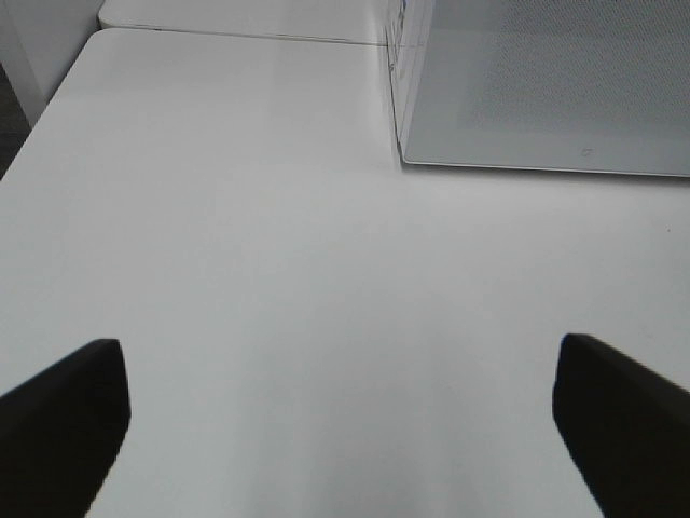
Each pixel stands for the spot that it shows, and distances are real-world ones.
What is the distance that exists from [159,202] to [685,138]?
1.586 ft

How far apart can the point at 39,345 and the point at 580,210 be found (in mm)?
464

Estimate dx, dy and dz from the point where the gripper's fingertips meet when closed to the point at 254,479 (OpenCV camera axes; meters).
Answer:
(-0.052, 0.114, 0.200)

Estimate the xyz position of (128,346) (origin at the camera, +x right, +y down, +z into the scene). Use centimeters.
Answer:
(-15.0, 7.8, 37.5)

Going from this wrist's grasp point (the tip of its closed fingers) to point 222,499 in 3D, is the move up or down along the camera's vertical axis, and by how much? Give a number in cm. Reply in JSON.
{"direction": "down", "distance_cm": 12.1}

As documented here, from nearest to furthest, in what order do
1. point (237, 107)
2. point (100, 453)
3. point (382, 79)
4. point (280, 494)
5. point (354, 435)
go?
point (100, 453) < point (280, 494) < point (354, 435) < point (237, 107) < point (382, 79)

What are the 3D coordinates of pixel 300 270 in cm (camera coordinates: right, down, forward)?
(-3.5, 2.8, 43.4)

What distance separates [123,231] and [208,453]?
0.685 ft

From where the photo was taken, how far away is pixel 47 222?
0.450 meters

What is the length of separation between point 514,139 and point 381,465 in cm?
31.5

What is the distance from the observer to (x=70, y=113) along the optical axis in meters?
0.553

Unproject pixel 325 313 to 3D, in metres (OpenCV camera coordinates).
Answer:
(-0.014, 0.060, 0.407)

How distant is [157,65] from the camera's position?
2.056 feet

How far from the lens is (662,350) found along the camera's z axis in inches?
16.05

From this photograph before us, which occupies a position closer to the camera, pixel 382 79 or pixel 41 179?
pixel 41 179

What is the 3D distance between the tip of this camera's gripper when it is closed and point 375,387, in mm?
259

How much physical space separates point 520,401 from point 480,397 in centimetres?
2.8

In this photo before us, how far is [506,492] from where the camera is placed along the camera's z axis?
32.8 centimetres

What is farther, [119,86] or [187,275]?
[119,86]

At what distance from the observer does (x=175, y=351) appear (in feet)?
1.234

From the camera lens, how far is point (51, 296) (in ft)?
1.313

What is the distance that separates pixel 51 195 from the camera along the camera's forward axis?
47.2cm

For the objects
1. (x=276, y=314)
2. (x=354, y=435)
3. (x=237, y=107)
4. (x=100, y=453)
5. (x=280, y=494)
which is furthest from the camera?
(x=237, y=107)

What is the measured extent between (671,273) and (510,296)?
0.489 ft

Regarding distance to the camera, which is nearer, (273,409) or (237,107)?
(273,409)

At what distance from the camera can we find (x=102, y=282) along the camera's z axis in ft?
1.352

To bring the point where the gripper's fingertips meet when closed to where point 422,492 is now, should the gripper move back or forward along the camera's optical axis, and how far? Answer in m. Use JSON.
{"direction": "forward", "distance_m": 0.203}
